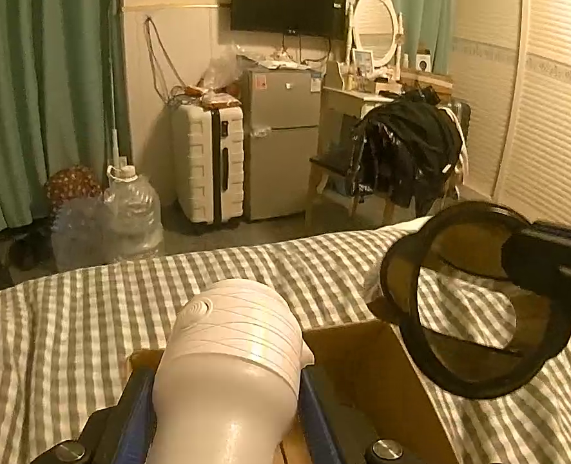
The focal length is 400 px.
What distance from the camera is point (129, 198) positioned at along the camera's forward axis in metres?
1.492

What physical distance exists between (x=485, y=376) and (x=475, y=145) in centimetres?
292.5

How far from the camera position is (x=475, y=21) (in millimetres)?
2327

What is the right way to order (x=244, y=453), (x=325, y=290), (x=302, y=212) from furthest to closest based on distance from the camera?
(x=302, y=212), (x=325, y=290), (x=244, y=453)

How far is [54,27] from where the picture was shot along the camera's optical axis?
5.292 ft

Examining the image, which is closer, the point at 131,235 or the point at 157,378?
the point at 157,378

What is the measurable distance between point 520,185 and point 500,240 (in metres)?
2.701

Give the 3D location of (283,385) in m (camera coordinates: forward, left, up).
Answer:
(0.098, 0.000, -0.039)

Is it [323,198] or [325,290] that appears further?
[323,198]

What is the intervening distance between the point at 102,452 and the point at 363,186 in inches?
57.19

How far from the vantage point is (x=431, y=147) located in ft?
4.457

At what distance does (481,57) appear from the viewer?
93.82 inches

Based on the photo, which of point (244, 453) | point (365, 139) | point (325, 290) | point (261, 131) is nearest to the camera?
point (244, 453)

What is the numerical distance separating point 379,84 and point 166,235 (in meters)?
1.507

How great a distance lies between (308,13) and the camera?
2075 mm

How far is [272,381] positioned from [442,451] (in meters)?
0.225

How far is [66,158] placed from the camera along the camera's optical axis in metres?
1.980

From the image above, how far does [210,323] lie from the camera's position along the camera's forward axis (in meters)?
0.105

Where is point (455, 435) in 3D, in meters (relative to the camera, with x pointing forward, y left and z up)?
(0.324, -0.173, -0.190)

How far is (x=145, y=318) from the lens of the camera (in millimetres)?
421

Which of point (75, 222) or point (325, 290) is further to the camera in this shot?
point (75, 222)

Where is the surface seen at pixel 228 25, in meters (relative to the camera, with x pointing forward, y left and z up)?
(1.962, 0.273, 1.145)

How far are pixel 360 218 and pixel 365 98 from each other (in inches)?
25.69
